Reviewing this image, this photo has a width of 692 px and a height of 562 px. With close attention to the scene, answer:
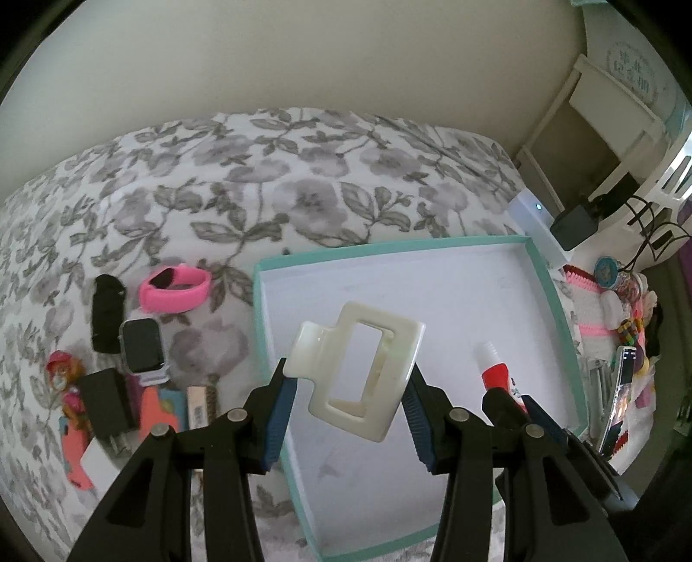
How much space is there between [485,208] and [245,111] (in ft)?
1.210

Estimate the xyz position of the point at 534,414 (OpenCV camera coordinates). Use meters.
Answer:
(0.125, 0.077, 0.130)

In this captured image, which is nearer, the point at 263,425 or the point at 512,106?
the point at 263,425

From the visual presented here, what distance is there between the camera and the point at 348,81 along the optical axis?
1.042 ft

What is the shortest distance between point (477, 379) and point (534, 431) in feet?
0.527

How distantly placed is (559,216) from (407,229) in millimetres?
217

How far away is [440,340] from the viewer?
21.6 cm

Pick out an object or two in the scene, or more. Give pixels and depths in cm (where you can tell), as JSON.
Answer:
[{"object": "grey flower blanket", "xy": [277, 182], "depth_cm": 25.5}, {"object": "dark screen", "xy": [142, 350], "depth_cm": 14.1}, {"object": "pink rubber wristband", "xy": [175, 290]}]

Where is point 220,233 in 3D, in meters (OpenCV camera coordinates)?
(-0.117, -0.060, 0.226)

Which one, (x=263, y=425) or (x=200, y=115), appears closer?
(x=263, y=425)

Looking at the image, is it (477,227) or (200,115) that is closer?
(477,227)

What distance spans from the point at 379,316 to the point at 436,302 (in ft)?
0.463

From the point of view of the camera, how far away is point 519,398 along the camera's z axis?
0.462ft

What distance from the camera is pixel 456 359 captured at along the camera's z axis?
0.211 metres

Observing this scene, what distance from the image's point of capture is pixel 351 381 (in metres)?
0.193

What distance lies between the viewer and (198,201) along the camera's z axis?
234 millimetres

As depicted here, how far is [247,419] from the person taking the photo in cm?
7.4

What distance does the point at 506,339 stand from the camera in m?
0.226
